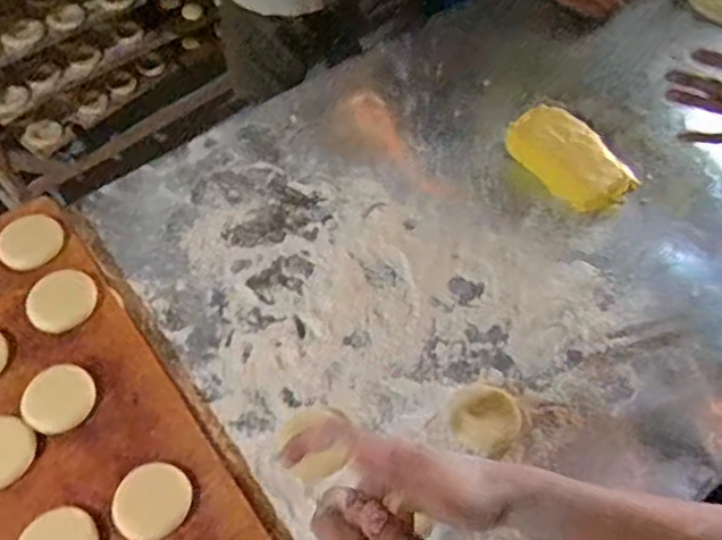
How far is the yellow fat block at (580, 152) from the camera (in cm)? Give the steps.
Opposite edges: (521, 114), (616, 203)
Actual size ≈ 14.9 cm
Size in pixels = √((616 - 521)² + (203 - 114)²) = 130 px
Focal length ≈ 680 px
Distance from the camera = focal length × actual size / size in pixels = 680 × 14.9 / 130 = 77.9 cm
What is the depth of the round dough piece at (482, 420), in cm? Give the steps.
Opposite edges: (448, 420), (524, 420)
Actual size ≈ 6.9 cm
Size in pixels = 524 - 448 = 76 px
Distance from the camera = focal length × actual size / size in pixels = 680 × 6.9 / 76 = 61.7 cm
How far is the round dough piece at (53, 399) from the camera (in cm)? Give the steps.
Opposite edges: (20, 401), (96, 400)
Actual size ≈ 6.9 cm
Size in pixels = √((96 - 20)² + (401 - 400)²) = 76 px
Distance from the camera = focal length × actual size / size in pixels = 680 × 6.9 / 76 = 61.7 cm
